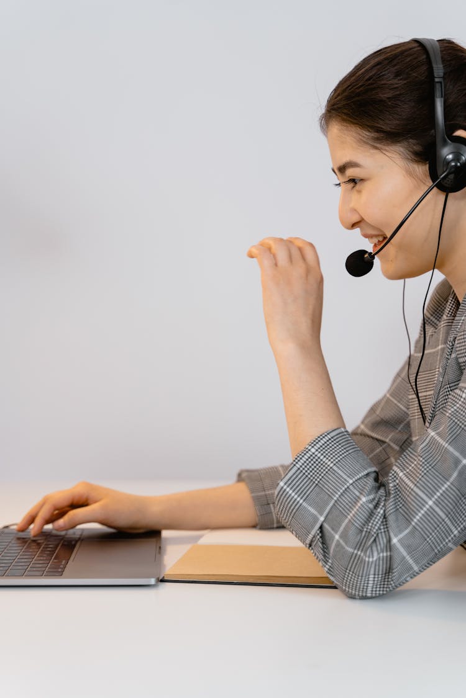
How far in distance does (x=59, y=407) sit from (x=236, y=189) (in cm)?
67

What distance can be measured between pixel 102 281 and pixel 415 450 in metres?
1.10

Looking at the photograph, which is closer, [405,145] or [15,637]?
[15,637]

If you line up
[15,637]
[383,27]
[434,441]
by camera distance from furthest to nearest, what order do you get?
[383,27]
[434,441]
[15,637]

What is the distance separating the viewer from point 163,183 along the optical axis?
177 cm

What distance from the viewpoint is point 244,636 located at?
2.30ft

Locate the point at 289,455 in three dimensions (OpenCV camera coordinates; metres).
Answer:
(0.14, 0.26, 1.85)

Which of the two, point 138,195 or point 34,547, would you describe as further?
point 138,195

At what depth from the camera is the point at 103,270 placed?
1.78 m

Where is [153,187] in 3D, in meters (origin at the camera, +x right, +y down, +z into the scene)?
(-0.19, -0.38, 1.77)

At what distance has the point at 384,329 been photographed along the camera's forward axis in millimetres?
1785

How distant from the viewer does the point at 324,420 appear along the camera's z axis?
2.86 ft

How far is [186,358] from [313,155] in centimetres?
56

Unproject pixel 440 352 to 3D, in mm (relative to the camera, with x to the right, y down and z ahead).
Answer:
(304, 5, 1109)

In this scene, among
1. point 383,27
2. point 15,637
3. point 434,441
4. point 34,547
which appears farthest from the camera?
point 383,27

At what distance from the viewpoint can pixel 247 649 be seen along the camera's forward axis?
2.20 ft

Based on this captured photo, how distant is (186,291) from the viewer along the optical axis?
179 cm

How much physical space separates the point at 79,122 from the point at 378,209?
1.01 m

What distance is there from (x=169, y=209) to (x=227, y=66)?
1.17 feet

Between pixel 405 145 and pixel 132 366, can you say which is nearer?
pixel 405 145

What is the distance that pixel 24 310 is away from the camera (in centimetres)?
178

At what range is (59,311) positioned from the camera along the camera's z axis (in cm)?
179

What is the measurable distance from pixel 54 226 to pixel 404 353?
2.88 ft
